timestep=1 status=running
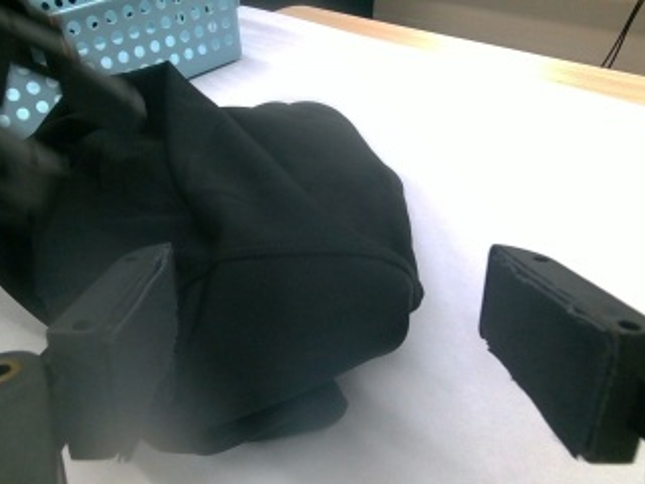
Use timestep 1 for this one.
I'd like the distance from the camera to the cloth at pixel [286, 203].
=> Roughly 15.6 centimetres.
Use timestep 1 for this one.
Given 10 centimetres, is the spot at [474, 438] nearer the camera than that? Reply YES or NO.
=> NO.
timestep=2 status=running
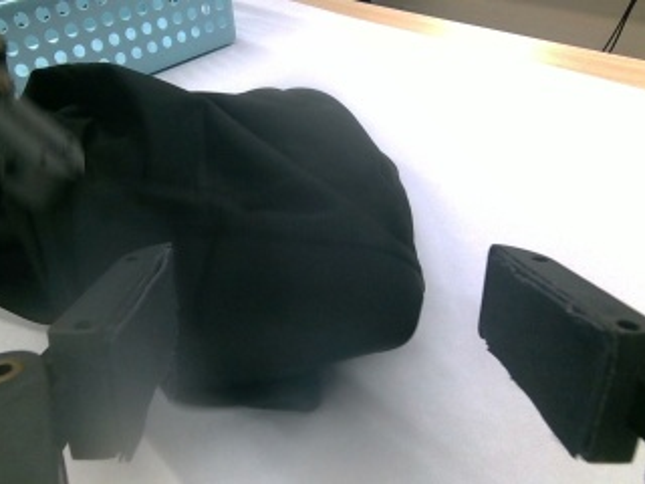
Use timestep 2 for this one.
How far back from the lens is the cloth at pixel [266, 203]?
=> Roughly 15.8 centimetres.
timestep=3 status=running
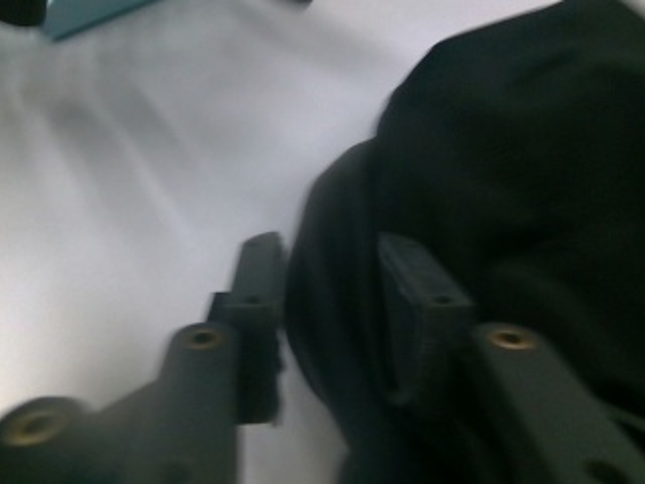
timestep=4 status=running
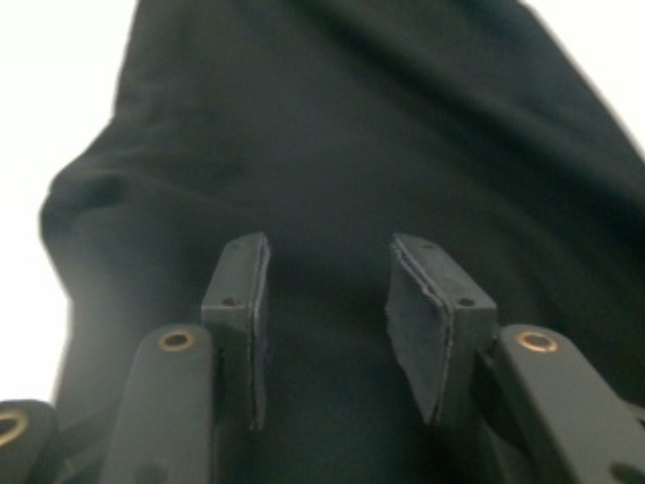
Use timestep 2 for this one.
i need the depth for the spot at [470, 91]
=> Roughly 32.2 centimetres.
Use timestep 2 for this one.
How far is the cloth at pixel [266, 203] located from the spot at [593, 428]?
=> Roughly 11.5 centimetres.
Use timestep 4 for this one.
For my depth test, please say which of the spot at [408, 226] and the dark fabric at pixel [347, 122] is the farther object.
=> The dark fabric at pixel [347, 122].
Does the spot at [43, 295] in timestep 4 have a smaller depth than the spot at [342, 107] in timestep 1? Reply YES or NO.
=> YES.
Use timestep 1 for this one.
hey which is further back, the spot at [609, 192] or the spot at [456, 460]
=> The spot at [609, 192].
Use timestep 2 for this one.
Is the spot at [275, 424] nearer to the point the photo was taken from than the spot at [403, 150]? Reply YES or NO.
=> YES.
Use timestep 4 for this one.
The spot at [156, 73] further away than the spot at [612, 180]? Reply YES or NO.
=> YES.
